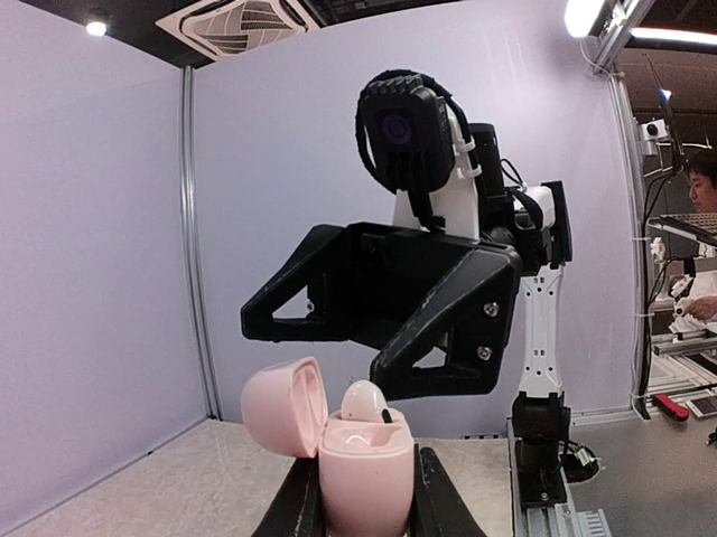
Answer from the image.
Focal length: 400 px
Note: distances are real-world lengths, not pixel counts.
Q1. Tell me the distance between pixel x=93, y=361 and pixel x=183, y=303.
A1. Estimated: 30.9 cm.

Q2. Please identify which of pixel x=34, y=170 and pixel x=384, y=171 is nearest the camera.
A2. Looks like pixel x=384, y=171.

Q3. How far does pixel x=505, y=324 sit from pixel x=418, y=244?
A3. Approximately 6.1 cm.

Q4. What distance separates pixel x=93, y=361 from the camera?
A4. Estimated at 63.9 cm.

